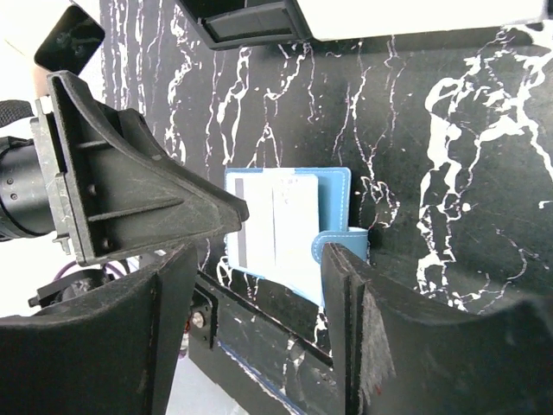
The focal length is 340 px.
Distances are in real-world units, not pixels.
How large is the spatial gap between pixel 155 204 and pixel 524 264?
198 mm

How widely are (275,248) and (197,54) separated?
0.229 meters

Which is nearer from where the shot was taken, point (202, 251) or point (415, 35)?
point (415, 35)

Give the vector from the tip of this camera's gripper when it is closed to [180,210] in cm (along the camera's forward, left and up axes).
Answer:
(4.1, 4.6, 1.7)

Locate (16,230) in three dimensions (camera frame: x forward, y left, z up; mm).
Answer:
(205, 159, -12)

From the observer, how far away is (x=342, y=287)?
0.345 feet

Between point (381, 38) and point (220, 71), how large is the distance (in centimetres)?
17.6

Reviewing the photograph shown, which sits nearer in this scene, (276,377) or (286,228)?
(286,228)

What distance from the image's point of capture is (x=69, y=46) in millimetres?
210

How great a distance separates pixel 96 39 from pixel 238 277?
0.241 m

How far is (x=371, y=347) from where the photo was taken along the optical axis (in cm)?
7.8

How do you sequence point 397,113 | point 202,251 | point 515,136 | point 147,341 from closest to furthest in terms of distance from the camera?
point 147,341 → point 515,136 → point 397,113 → point 202,251

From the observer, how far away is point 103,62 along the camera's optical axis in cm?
55.7

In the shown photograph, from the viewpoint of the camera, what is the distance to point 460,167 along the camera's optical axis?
19.2cm

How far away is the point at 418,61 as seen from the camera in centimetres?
20.3

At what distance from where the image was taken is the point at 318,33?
0.686 ft

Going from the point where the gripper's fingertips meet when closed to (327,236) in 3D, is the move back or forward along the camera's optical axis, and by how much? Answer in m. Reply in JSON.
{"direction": "forward", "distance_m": 0.074}

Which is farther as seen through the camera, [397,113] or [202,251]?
[202,251]

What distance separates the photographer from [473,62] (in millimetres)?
182

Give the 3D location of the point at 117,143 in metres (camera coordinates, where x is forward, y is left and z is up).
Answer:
(0.177, 0.084, 0.035)

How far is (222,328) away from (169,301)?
0.311 meters

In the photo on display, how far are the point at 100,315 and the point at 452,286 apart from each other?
0.197 m

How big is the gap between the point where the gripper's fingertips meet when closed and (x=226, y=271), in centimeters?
23.0

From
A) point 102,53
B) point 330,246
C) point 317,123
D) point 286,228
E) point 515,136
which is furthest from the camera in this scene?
point 102,53

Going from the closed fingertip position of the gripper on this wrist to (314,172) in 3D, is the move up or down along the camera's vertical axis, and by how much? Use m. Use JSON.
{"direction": "up", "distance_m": 0.045}

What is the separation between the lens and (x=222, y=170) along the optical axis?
355 mm

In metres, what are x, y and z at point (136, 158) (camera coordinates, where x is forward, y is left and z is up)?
(0.181, 0.075, 0.028)
